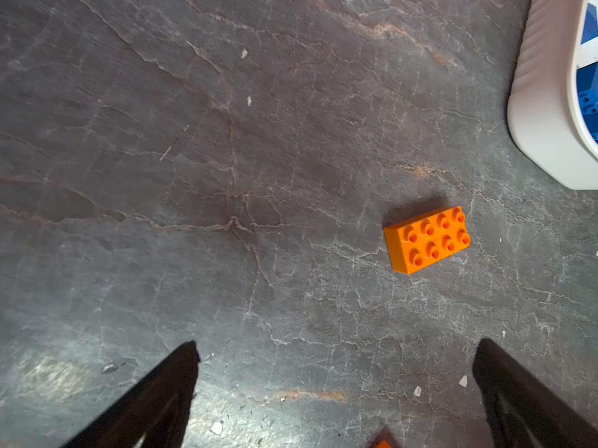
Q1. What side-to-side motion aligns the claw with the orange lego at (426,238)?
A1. Estimate: 0.069 metres to the right.

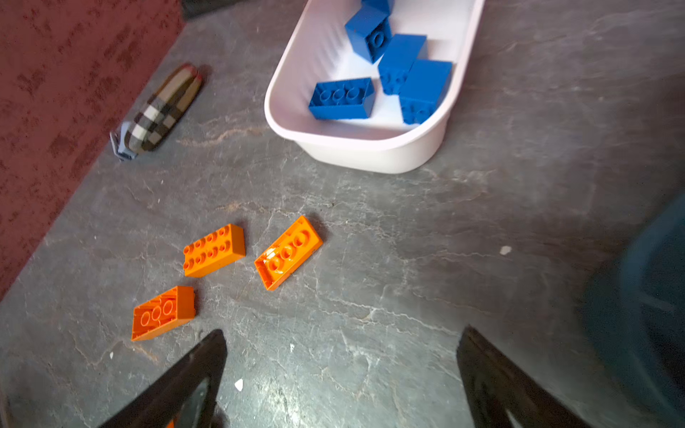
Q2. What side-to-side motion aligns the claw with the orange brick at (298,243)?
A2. Estimate: 0.035 metres to the left.

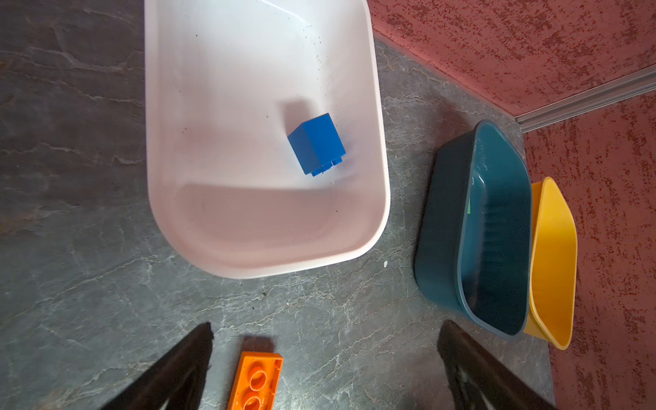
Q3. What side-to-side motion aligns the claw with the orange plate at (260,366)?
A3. Estimate: 0.049 metres to the left.

